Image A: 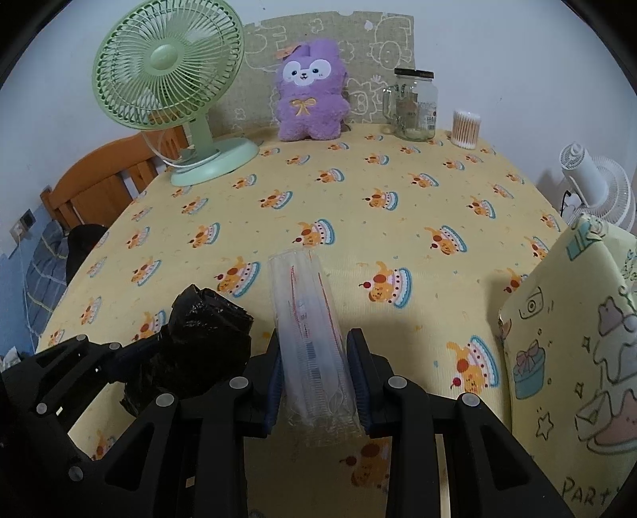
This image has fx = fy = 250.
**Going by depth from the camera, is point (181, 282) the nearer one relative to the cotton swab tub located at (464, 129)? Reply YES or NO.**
YES.

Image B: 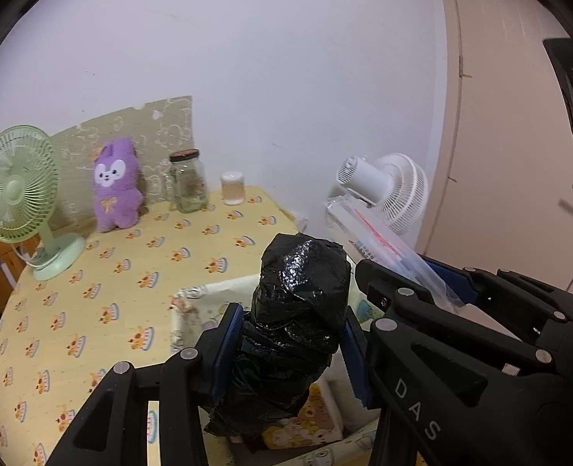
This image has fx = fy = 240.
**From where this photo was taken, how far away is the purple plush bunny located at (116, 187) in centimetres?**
About 42.7 centimetres.

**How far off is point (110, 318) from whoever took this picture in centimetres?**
About 24.9 centimetres.

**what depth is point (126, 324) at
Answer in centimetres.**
About 24.5 centimetres.

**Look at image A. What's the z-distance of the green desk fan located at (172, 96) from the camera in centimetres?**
About 20.9 centimetres.

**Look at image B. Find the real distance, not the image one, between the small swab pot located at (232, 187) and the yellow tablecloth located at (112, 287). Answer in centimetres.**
About 34.3 centimetres.

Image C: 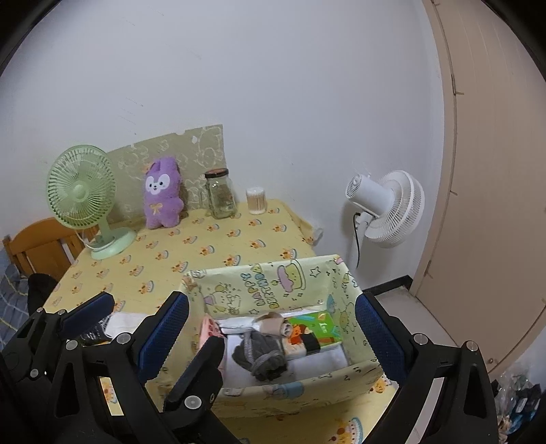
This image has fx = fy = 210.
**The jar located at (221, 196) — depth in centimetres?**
About 58.6 centimetres.

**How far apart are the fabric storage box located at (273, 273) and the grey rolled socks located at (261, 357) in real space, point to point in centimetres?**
About 10.0 centimetres.

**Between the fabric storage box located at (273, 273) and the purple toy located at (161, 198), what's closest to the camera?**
The fabric storage box.

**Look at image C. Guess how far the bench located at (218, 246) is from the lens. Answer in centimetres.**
About 47.9 centimetres.

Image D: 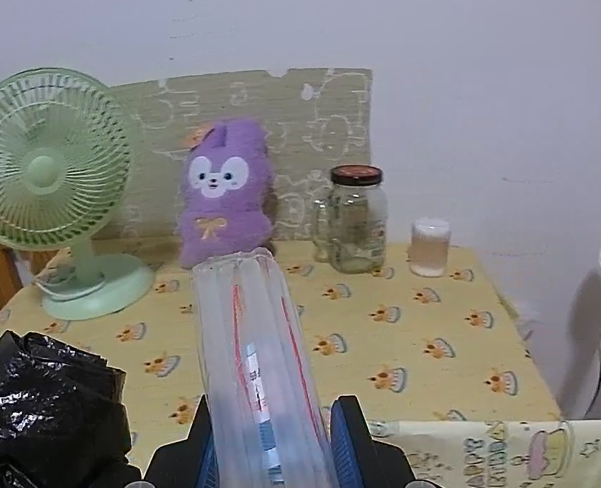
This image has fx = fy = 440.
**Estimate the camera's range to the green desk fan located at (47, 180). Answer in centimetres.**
About 40.5 centimetres.

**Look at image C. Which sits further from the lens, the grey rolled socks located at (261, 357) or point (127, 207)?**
Point (127, 207).

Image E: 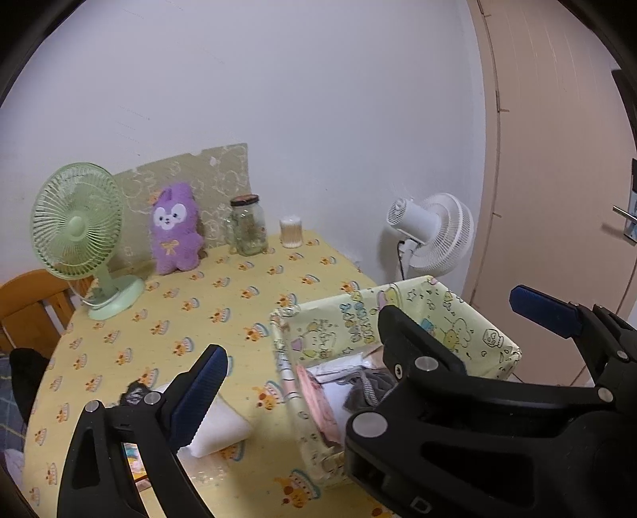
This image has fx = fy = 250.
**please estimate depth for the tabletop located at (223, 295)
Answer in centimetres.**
About 43.5 centimetres.

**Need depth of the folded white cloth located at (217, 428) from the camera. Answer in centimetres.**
About 18.0 centimetres.

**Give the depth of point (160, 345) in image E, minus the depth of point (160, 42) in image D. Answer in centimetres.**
-28.7 centimetres.

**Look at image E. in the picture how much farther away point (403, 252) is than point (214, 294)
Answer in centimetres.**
About 30.1 centimetres.

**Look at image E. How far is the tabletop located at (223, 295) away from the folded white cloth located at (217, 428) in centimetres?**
About 28.9 centimetres.

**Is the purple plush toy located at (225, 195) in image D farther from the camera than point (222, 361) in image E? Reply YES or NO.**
YES.

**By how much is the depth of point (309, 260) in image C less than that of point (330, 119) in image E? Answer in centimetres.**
35.8 centimetres.

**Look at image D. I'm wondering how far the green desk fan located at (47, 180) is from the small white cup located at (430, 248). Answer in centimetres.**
About 48.4 centimetres.

